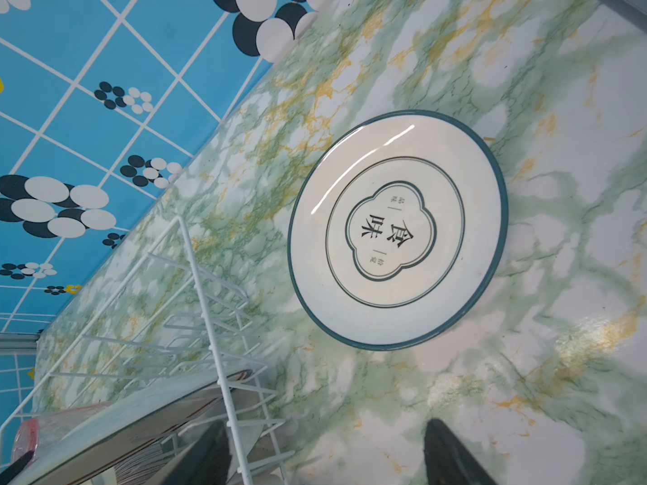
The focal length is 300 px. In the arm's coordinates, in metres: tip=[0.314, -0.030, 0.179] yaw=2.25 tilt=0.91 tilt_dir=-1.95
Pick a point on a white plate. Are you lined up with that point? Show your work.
White plate: at (398, 226)
Spot straight below the gripper: (440, 390)
Error right in the image ≈ -0.021 m
Error up in the image ≈ 0.130 m
Image right, in the arm's axes = (cos(yaw), sin(yaw)) = (cos(2.25), sin(2.25)) = (-0.628, 0.778)
Image up, in the arm's axes = (-sin(yaw), cos(yaw)) = (-0.778, -0.628)
Move = error right × image right + error up × image up = -0.021 × (-0.628, 0.778) + 0.130 × (-0.778, -0.628) = (-0.088, -0.098) m
Target = tip + move = (0.314, -0.030) + (-0.088, -0.098) = (0.226, -0.128) m
Length of the move = √((-0.088)² + (-0.098)²) = 0.132 m
Lined up (within 0.02 m)? 0.132 ≥ 0.02, so no
